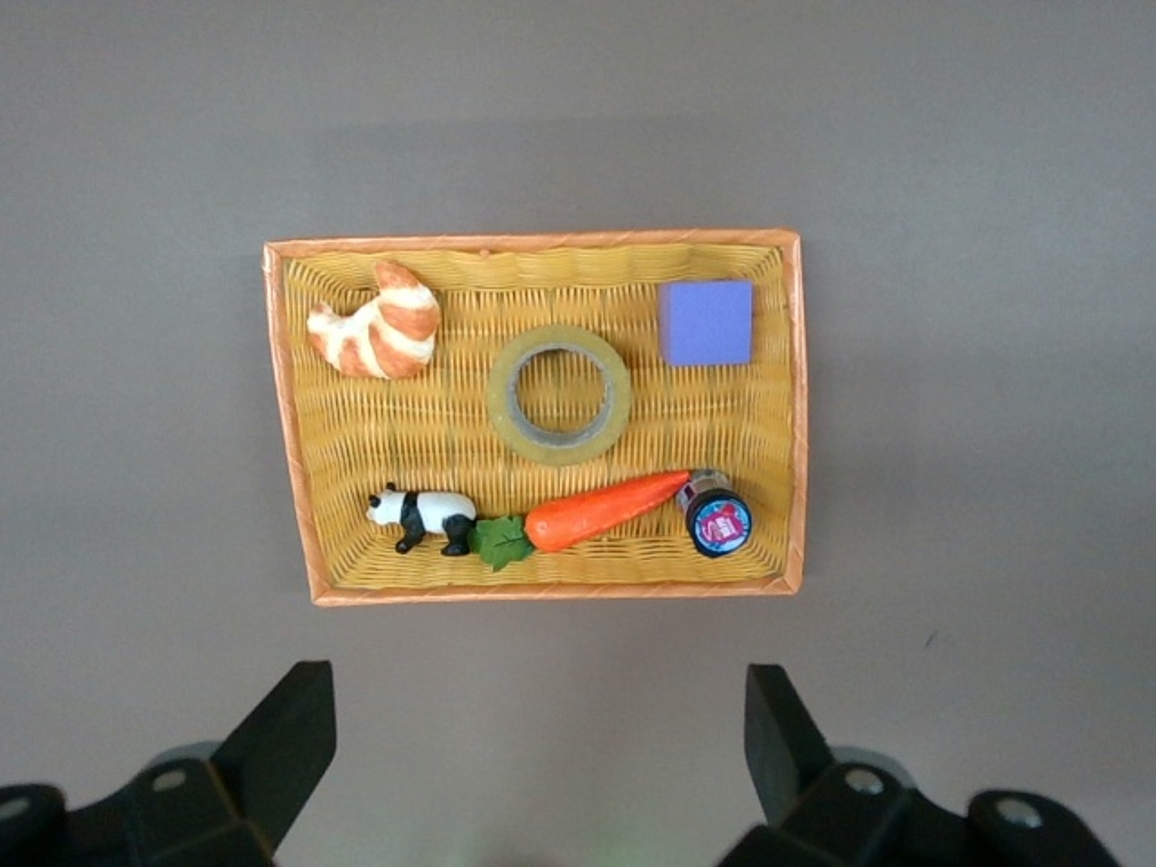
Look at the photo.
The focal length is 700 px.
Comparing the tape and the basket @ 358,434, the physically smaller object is the tape.
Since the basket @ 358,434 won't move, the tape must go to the left in the image to meet it.
